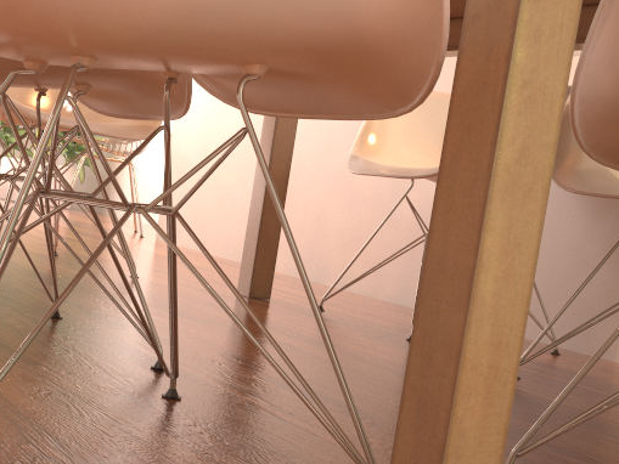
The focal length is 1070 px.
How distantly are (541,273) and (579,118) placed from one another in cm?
203

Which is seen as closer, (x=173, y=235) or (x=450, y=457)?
(x=450, y=457)

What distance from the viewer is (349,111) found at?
126 cm

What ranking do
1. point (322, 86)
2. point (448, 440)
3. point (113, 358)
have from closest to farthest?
point (448, 440), point (322, 86), point (113, 358)

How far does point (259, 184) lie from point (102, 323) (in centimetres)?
114

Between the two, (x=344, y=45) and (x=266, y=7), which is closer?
(x=266, y=7)

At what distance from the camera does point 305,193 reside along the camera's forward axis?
4415mm

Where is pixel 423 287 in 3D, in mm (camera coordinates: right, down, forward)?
(111, 54, 1044)

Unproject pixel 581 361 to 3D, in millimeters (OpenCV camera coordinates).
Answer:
(729, 348, 2887)

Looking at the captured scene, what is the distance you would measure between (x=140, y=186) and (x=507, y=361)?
664cm

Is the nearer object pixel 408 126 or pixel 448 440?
pixel 448 440

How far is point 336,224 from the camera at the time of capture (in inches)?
166

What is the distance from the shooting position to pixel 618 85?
1265mm

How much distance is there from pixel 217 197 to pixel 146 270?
58.2 inches

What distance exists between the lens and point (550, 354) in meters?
2.95

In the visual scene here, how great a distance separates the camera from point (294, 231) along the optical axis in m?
4.45

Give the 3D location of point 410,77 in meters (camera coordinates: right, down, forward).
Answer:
(0.10, -0.16, 1.09)

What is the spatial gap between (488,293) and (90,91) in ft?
3.52

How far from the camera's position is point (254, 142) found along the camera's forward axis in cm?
113

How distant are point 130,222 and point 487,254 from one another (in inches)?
250

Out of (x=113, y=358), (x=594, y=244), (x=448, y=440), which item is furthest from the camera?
(x=594, y=244)

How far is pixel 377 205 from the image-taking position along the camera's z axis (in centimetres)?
400

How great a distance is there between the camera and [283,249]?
451cm
